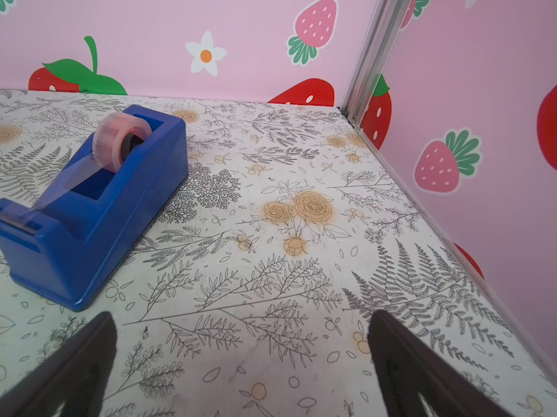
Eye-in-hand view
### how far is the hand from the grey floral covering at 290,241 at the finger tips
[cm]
16.0 centimeters.

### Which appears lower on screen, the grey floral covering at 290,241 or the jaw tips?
The jaw tips.

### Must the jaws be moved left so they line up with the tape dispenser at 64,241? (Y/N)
Y.

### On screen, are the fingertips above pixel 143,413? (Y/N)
Y.

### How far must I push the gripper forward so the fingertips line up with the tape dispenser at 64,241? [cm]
6.0 centimeters.

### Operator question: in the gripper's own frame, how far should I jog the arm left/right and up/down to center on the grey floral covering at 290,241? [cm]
Right by 4.3 centimeters; down by 7.2 centimeters.

